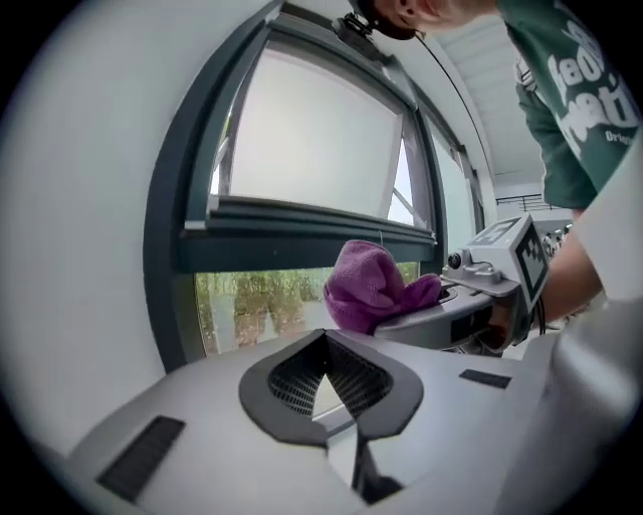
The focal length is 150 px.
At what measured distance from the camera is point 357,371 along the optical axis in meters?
0.070

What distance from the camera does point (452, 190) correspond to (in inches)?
39.81

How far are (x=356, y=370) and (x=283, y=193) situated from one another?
0.511 meters

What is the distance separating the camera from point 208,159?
0.197 metres

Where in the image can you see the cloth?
[372, 286]

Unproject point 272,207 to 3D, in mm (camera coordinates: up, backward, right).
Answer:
(88, -261, -90)

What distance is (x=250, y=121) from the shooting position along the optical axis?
0.379m

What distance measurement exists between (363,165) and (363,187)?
0.101 meters

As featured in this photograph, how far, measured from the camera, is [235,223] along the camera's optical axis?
22.8cm

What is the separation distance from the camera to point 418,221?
0.615 metres

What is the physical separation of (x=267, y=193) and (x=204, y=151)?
0.883 feet

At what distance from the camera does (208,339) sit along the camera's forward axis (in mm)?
294

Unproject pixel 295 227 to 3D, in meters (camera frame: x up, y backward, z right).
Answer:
(0.053, -0.279, -0.050)

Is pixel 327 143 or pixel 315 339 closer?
pixel 315 339

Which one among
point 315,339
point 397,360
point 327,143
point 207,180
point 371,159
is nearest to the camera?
point 397,360

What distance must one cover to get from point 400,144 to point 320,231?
2.582 feet

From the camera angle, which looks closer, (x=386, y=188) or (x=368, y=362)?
(x=368, y=362)

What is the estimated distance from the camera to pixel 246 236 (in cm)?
24.3
